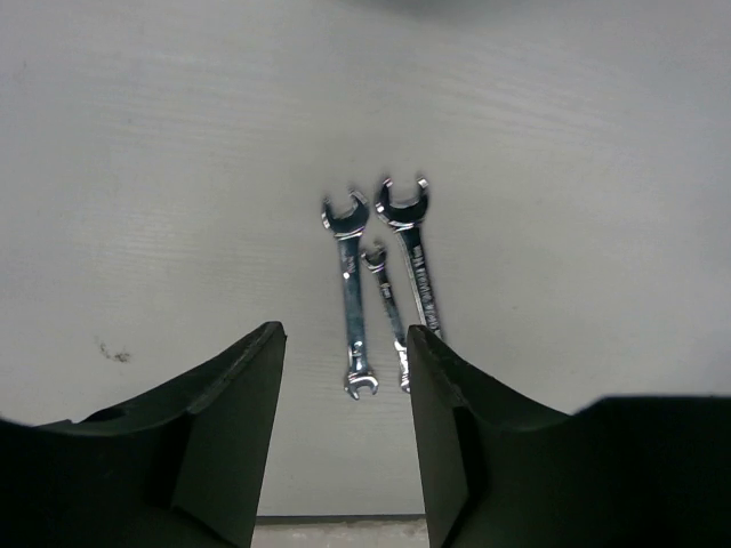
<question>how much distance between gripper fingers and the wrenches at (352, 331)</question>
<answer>~11.5 cm</answer>
